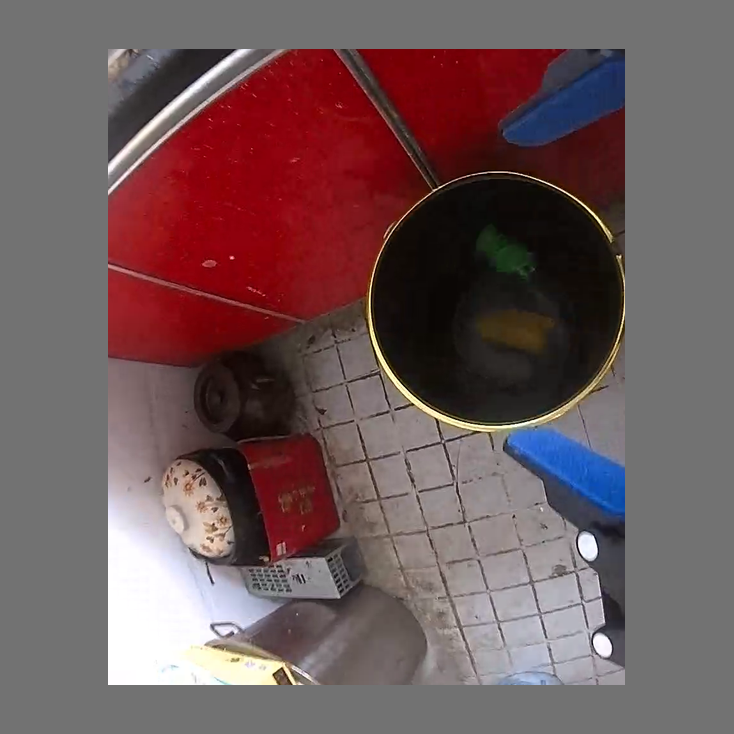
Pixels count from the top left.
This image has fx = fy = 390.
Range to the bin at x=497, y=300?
about 530 mm
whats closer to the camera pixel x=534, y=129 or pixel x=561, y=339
pixel x=534, y=129
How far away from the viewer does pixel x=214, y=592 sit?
about 796 mm
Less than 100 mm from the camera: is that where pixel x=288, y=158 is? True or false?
false
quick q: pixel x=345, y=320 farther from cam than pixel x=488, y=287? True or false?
true
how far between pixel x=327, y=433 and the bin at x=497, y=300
about 585 mm
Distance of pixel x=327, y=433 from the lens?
about 972 mm
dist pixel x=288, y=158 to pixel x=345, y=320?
about 636 mm
